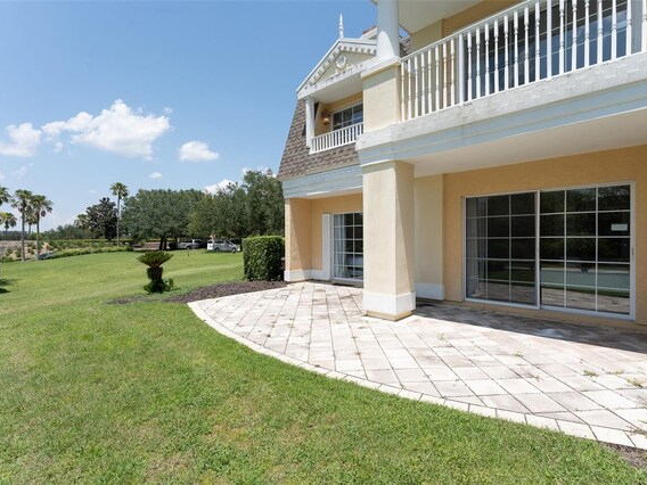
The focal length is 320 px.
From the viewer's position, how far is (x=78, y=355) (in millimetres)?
4741

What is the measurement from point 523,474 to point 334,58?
11.1 metres

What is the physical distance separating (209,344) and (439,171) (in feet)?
19.4

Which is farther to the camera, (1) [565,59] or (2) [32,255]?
(2) [32,255]

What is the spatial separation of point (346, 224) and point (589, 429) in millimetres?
8815

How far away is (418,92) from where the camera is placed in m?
6.26

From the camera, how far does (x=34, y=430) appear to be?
2.93 meters

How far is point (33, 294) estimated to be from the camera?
14.1m

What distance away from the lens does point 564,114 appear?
14.3 ft

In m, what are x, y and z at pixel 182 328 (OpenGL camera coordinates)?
(-2.64, -1.62, -6.02)

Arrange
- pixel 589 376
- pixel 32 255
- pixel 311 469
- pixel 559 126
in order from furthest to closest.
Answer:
pixel 32 255 → pixel 559 126 → pixel 589 376 → pixel 311 469

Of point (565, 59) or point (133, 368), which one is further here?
point (565, 59)

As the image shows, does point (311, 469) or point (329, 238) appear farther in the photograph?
point (329, 238)

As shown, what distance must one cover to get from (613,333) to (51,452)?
746cm

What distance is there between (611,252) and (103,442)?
779cm

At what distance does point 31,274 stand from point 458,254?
27.0 meters

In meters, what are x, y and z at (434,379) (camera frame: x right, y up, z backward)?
(1.29, -1.59, -3.67)

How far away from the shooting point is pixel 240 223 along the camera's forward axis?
33.3m

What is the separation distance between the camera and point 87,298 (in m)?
11.0

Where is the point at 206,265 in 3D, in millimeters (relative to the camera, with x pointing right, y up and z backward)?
(-8327, -1663, -22851)

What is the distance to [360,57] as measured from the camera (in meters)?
9.79

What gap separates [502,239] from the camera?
7003 millimetres

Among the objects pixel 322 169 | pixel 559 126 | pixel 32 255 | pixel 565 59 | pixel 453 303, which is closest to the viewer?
pixel 559 126
